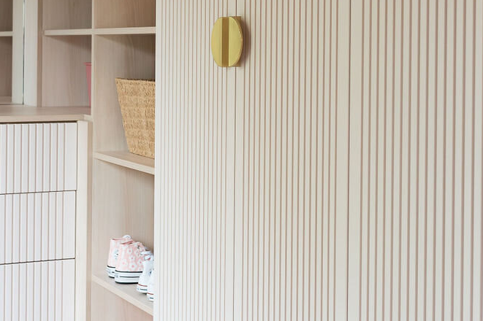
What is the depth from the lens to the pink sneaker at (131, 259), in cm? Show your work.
Edges: (131, 240), (125, 283)
True size across the line of sight ≈ 11.9 cm
Apparent size = √((131 − 125)² + (283 − 240)²) = 43 px
Focal length ≈ 910 px
Depth = focal length × true size / apparent size = 910 × 11.9 / 43 = 251.8 cm
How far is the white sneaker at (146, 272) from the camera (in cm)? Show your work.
Edges: (147, 250), (146, 295)
True size across the line of sight ≈ 11.8 cm
Apparent size = √((147 − 146)² + (295 − 250)²) = 45 px
Depth = focal length × true size / apparent size = 910 × 11.8 / 45 = 238.6 cm
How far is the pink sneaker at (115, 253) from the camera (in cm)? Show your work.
Edges: (127, 235), (109, 277)
True size across the line of sight ≈ 12.6 cm
Apparent size = √((127 − 109)² + (277 − 235)²) = 46 px
Depth = focal length × true size / apparent size = 910 × 12.6 / 46 = 249.3 cm
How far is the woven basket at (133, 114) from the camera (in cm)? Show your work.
Edges: (135, 79), (134, 154)
True size across the line of sight ≈ 19.7 cm
Apparent size = √((135 − 134)² + (154 − 79)²) = 75 px
Depth = focal length × true size / apparent size = 910 × 19.7 / 75 = 239.0 cm
